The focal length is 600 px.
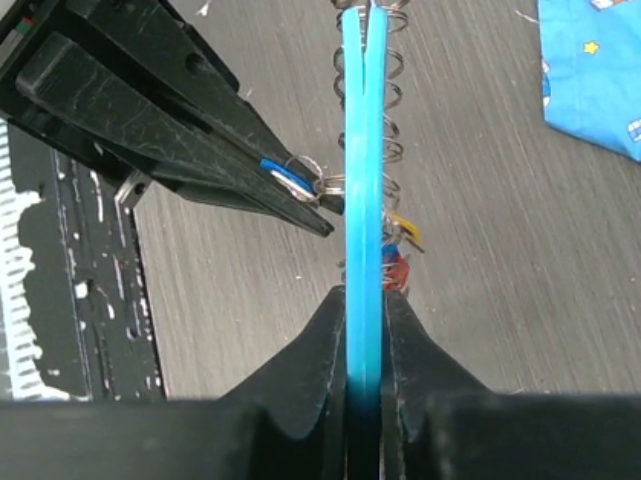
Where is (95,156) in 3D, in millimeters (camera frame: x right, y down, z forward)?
(-88, -33, 243)

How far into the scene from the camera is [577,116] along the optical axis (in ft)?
1.492

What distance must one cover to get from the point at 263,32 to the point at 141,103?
1.184 feet

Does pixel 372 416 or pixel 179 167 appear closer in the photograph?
pixel 372 416

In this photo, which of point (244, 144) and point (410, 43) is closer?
point (244, 144)

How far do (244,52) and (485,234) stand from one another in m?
0.271

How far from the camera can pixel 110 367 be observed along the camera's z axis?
51.4cm

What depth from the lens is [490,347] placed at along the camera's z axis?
1.482ft

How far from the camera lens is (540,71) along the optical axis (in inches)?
19.07

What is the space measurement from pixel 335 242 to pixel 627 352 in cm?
24.0

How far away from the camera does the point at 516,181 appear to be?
0.472 m

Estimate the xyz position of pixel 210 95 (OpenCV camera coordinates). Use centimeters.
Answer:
(-4.0, -5.3, 22.5)

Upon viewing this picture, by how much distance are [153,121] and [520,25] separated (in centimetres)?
38.8

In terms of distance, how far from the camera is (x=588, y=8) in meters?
0.474

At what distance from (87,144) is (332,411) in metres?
0.187

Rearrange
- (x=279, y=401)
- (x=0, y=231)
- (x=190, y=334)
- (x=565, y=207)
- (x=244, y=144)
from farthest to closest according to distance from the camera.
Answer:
(x=0, y=231), (x=190, y=334), (x=565, y=207), (x=244, y=144), (x=279, y=401)

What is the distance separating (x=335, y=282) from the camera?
19.19 inches

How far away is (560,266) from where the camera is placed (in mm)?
451

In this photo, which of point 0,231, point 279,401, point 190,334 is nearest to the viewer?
point 279,401

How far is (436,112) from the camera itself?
497 mm

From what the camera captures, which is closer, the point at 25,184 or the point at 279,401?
the point at 279,401

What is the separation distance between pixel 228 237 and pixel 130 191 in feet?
0.793

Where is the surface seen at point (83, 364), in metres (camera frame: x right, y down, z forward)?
(-0.196, 0.103, 0.519)
